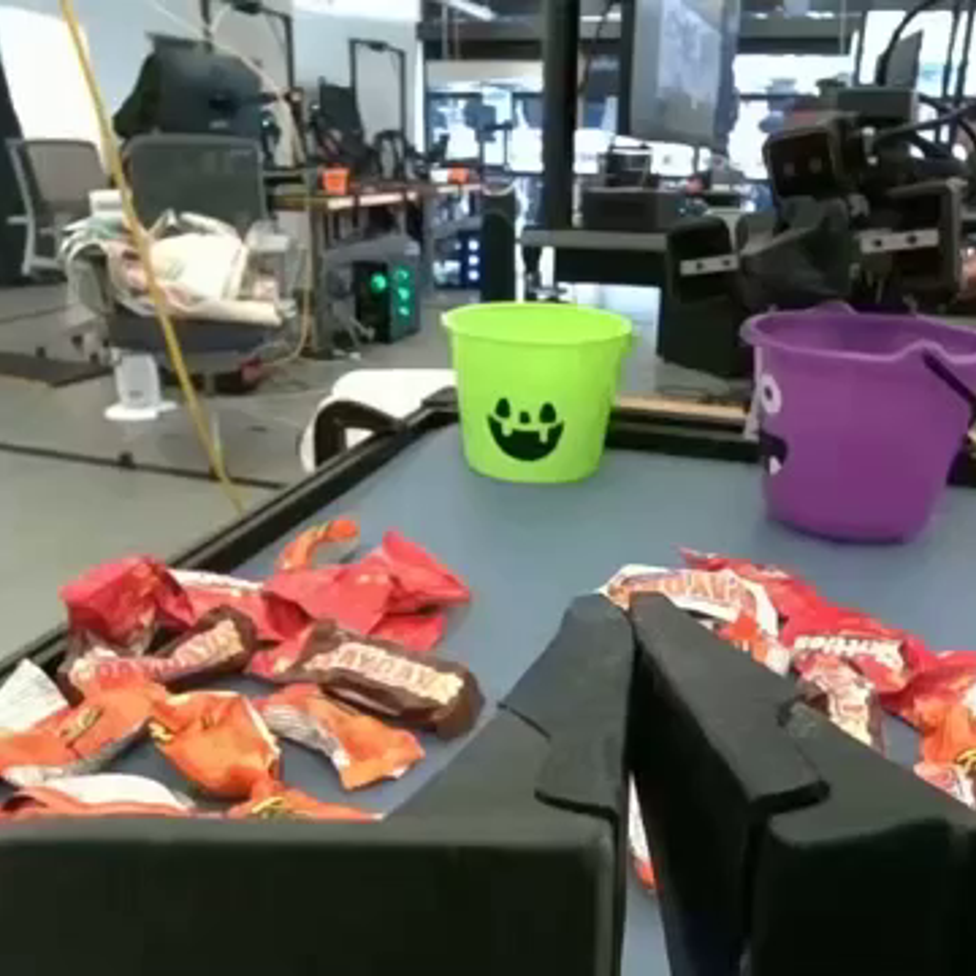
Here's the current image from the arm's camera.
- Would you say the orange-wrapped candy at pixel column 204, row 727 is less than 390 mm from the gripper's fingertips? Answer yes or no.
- yes
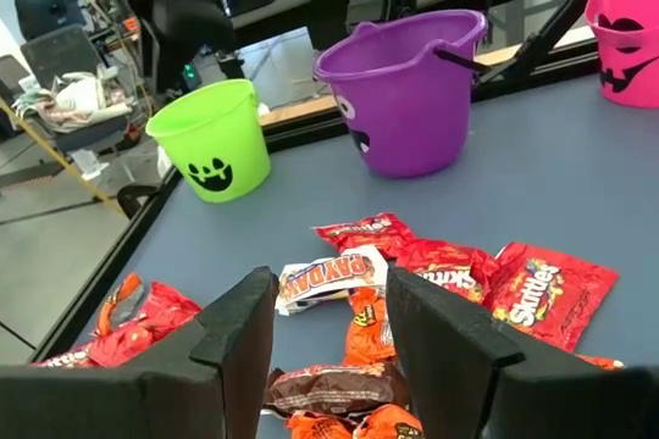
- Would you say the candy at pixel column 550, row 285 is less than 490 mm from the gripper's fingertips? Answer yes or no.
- yes
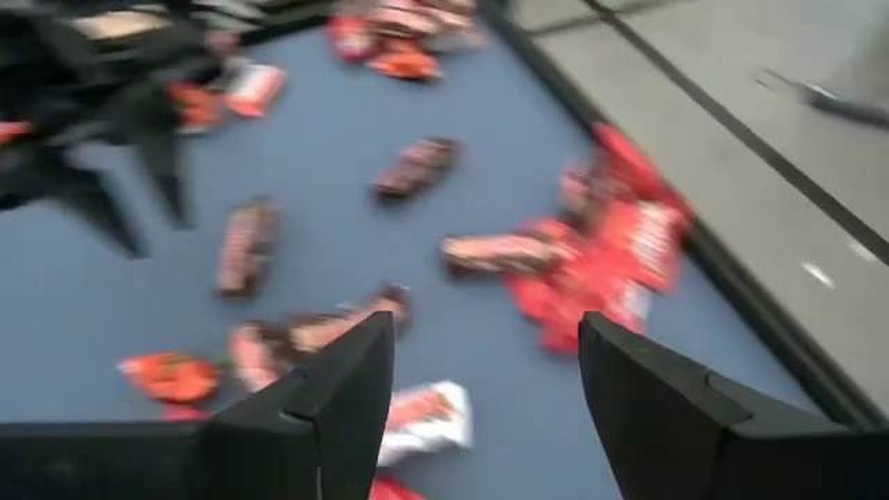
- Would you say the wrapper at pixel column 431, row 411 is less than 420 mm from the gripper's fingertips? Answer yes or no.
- yes
